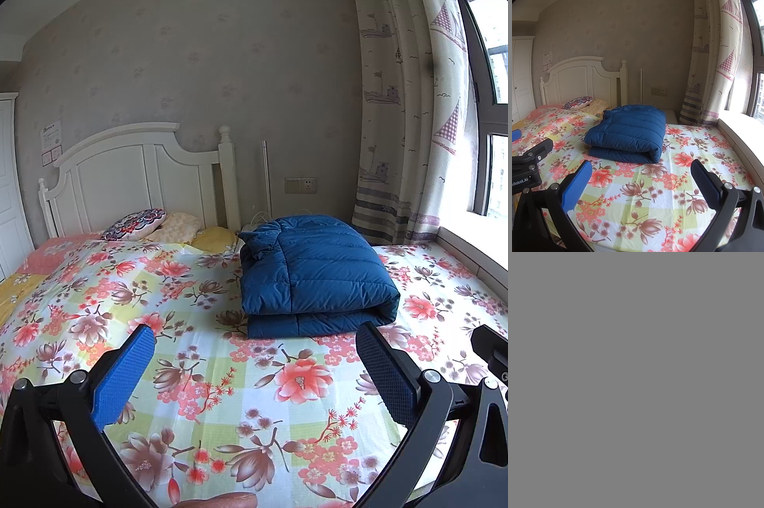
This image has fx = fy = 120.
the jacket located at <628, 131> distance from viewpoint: 35.0 centimetres.
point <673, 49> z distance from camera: 98.8 centimetres.
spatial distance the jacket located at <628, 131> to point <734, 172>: 37.9 centimetres.
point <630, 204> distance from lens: 23.4 centimetres.
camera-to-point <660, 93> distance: 119.9 centimetres.
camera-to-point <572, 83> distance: 130.4 centimetres.
